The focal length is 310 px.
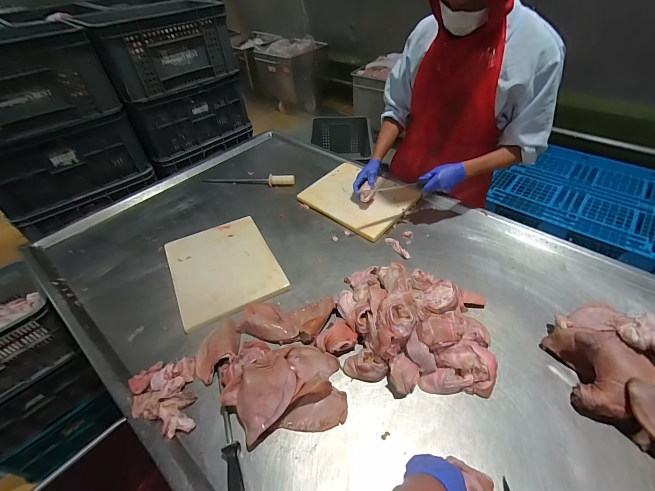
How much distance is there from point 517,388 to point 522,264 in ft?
1.294

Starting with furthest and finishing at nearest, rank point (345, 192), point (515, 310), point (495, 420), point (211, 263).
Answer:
point (345, 192) > point (211, 263) > point (515, 310) > point (495, 420)

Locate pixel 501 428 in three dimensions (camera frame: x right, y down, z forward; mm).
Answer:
(364, 384, 656)

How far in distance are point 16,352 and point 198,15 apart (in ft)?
4.332

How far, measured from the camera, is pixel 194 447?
64.0 centimetres

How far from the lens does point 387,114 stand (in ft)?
3.895

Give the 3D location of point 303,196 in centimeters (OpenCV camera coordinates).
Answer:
(-9.3, -19.0, 121.0)

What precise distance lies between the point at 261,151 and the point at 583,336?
1322mm

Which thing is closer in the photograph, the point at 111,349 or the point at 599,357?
the point at 599,357

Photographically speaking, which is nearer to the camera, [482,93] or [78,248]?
[482,93]

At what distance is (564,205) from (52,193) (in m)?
2.804

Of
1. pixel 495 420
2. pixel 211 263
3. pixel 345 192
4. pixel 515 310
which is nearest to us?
pixel 495 420

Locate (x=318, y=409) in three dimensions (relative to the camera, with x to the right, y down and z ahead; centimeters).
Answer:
(-1.9, 35.5, 67.6)

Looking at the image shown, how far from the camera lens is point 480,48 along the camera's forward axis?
845 mm

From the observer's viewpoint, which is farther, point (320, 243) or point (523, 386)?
point (320, 243)

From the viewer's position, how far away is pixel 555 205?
217.5 centimetres

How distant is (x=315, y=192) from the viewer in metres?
1.223

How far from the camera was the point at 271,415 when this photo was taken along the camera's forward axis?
2.088 feet

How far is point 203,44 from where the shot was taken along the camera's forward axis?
1.231 meters

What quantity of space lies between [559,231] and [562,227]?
0.032 metres

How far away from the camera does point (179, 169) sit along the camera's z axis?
1395 millimetres

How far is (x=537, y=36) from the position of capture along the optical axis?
80.9 centimetres

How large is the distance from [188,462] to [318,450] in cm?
25.6
